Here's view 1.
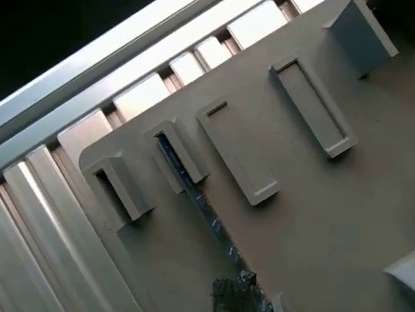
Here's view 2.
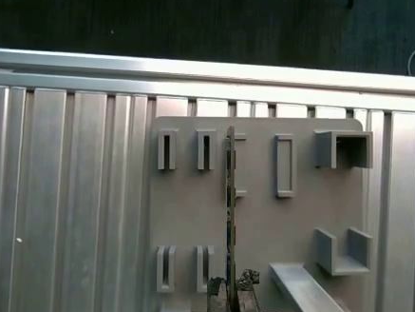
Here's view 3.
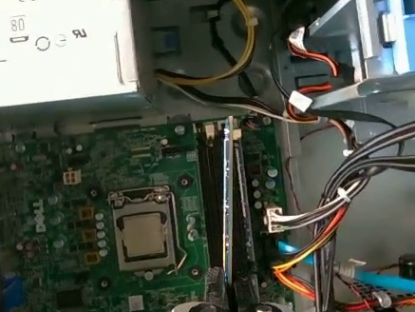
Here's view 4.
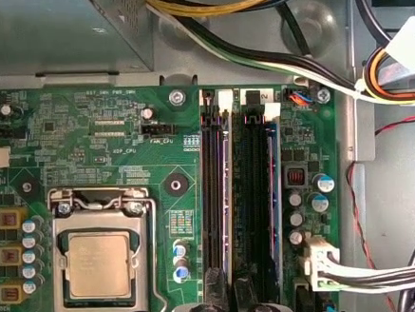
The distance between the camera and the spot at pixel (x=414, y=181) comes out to two hundred three millimetres.
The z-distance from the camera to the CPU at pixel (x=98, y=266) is one hundred eighty-five millimetres.
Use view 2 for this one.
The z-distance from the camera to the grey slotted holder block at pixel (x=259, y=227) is three hundred sixty-eight millimetres.
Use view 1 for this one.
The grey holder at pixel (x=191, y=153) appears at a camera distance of one hundred ninety-eight millimetres.
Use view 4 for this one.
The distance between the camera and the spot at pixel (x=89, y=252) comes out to one hundred eighty-five millimetres.
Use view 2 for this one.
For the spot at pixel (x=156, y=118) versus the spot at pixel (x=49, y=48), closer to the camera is the spot at pixel (x=156, y=118).
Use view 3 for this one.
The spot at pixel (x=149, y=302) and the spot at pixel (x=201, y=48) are two hundred eighteen millimetres apart.
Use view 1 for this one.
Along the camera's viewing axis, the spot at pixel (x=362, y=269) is two hundred five millimetres out.
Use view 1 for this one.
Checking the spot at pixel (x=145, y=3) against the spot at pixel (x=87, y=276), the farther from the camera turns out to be the spot at pixel (x=145, y=3).
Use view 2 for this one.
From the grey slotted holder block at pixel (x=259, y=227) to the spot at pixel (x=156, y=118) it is one hundred forty-five millimetres.
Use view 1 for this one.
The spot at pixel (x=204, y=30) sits two hundred fifteen millimetres from the camera.
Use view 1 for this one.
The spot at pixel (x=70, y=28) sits one thousand sixty millimetres from the camera.
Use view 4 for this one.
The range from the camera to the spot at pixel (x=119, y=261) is one hundred eighty-five millimetres.
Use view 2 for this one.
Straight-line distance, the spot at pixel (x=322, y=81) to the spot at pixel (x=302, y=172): ninety-three millimetres.
